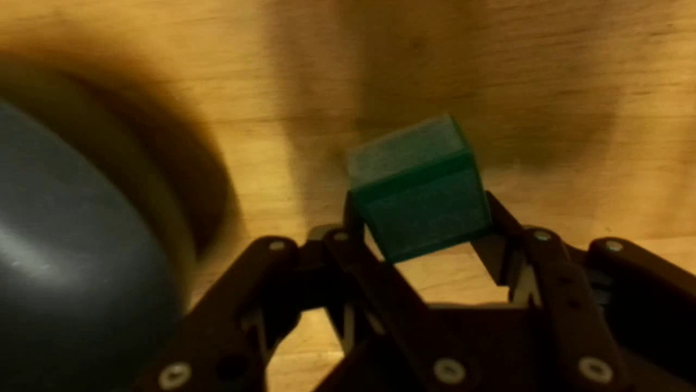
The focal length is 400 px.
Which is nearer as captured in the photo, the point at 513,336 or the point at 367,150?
the point at 513,336

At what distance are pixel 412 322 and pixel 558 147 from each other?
0.14 metres

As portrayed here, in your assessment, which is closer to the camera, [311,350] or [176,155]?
[176,155]

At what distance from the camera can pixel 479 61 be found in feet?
0.53

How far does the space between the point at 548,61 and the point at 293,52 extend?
4.07 inches

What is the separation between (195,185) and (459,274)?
145 mm

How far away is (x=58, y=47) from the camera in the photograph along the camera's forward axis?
168 millimetres

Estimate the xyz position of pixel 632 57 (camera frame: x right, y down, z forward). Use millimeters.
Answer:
(112, -56, 159)

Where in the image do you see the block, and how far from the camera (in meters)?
[421, 185], 0.130 meters

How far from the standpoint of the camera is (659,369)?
7.8 cm

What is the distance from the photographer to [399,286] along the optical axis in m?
0.09

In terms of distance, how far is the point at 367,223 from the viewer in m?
0.14

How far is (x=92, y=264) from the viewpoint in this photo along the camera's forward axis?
0.21 metres

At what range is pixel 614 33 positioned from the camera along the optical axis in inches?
6.09

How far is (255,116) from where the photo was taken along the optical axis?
0.587ft

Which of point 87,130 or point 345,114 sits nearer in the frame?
point 87,130

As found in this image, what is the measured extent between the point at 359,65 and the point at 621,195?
5.42 inches

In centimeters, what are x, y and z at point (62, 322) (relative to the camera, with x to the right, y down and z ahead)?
(-15.6, 6.8, 21.6)
